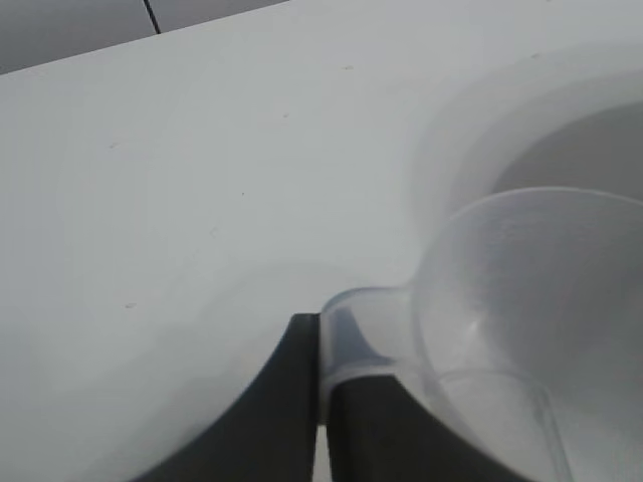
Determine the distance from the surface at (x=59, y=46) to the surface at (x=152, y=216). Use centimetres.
approx. 27.8 centimetres
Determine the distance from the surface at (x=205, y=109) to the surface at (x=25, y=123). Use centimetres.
approx. 11.4 centimetres
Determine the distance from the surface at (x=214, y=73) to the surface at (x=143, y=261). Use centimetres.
approx. 14.8 centimetres
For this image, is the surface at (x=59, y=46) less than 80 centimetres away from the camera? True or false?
true
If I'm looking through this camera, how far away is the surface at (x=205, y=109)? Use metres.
approx. 0.302 metres
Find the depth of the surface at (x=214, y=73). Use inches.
approx. 12.9 inches
